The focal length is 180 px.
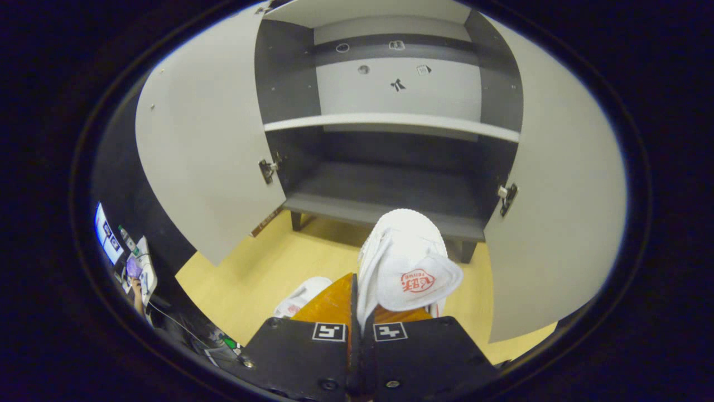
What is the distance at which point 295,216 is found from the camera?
18.02 inches

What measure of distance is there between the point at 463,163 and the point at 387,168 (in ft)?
0.826

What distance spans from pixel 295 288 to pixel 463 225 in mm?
385

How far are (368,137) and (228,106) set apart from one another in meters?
0.450

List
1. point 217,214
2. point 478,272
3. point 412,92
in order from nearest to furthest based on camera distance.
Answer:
point 217,214 < point 478,272 < point 412,92

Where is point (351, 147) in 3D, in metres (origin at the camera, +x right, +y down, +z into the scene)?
(-0.028, -0.231, 0.605)

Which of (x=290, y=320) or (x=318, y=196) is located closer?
(x=290, y=320)

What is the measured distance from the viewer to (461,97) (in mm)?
354

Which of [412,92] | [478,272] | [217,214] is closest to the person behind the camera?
[217,214]

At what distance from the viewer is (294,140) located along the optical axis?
417mm

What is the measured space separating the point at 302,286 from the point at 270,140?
0.352 m

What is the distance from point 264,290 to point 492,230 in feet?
1.619

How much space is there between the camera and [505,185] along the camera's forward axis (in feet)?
0.722

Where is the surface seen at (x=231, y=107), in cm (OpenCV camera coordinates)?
(-23.3, -20.2, 21.6)

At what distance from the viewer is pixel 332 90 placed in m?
0.458

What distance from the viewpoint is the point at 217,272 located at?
1.186 feet

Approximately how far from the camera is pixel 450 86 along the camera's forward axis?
0.343 m

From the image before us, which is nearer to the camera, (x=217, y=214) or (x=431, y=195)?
(x=217, y=214)

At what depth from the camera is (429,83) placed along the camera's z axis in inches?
14.16

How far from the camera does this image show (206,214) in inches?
8.73

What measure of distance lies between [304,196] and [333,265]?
8.16 inches

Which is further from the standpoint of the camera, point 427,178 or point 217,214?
point 427,178

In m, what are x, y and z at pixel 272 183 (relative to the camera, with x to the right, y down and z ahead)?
(-0.195, -0.053, 0.368)
